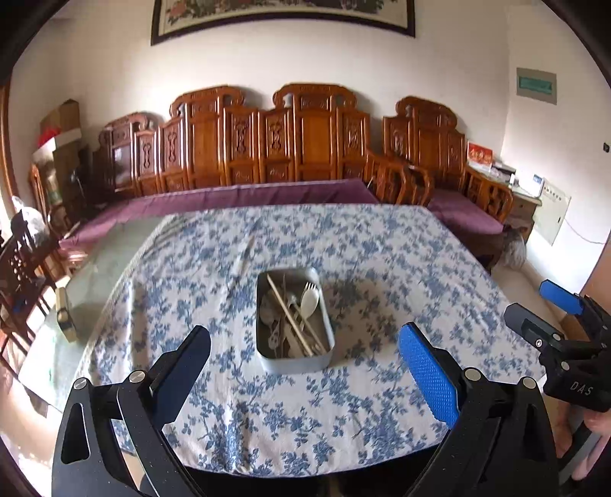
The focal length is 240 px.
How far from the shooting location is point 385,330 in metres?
0.418

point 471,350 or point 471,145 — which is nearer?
point 471,350

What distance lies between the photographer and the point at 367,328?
1.387 feet

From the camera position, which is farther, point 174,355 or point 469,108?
point 469,108

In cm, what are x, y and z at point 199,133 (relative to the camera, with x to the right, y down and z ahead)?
(-67.0, -80.0, 122.7)

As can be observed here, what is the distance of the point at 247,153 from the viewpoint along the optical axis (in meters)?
1.312

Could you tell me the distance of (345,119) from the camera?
125.7cm

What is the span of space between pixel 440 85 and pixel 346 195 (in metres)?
1.184

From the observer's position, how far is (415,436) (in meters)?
0.249

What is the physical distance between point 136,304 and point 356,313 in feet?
1.627

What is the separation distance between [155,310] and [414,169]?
1.146 meters

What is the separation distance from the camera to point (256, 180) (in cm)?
138.4

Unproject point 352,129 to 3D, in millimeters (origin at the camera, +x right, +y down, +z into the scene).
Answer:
(295, -819, 1286)

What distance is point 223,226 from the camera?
2.387ft

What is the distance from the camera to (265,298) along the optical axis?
0.449 meters

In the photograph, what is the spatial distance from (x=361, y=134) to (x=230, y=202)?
0.900 m

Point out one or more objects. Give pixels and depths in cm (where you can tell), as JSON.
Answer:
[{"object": "blue-flowered tablecloth", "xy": [382, 275], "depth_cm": 54.4}, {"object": "grey metal tin", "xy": [294, 359], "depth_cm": 32.0}, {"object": "small box", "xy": [65, 319]}]

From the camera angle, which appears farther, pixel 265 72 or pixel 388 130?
pixel 388 130
